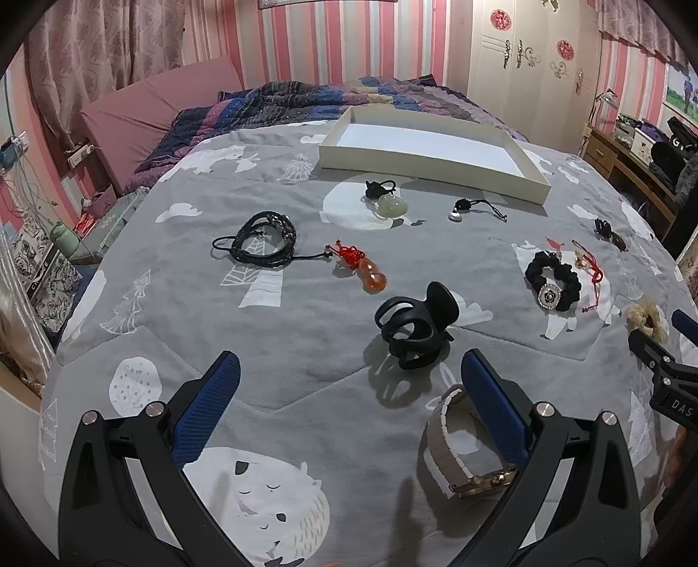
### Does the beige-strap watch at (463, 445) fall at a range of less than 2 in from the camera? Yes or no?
no

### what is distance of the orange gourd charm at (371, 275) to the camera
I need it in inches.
8.7

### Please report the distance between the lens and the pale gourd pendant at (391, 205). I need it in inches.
11.1

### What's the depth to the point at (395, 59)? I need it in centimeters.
206.1

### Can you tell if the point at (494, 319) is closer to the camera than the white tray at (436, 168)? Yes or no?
yes

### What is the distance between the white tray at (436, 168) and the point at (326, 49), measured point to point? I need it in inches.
108.9

